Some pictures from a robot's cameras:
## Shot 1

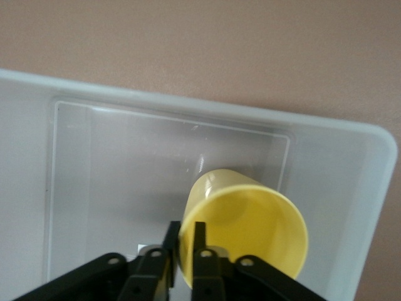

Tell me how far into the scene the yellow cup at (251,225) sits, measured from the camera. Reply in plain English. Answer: In this image, the depth of the yellow cup at (251,225) is roughly 207 mm.
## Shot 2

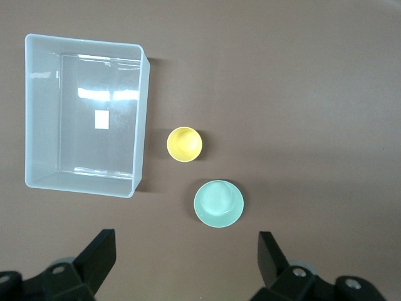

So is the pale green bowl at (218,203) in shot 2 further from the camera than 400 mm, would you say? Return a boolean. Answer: true
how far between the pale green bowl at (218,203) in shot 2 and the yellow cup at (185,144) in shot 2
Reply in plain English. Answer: The 3D distance between the pale green bowl at (218,203) in shot 2 and the yellow cup at (185,144) in shot 2 comes to 177 mm.
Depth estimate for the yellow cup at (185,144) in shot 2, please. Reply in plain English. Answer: The camera sees the yellow cup at (185,144) in shot 2 at a depth of 608 mm.
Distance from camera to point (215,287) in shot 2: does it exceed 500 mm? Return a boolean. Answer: true
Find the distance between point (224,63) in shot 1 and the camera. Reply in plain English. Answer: In camera coordinates, point (224,63) in shot 1 has a depth of 208 mm.
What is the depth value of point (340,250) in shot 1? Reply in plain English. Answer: Point (340,250) in shot 1 lies at roughly 141 mm from the camera.
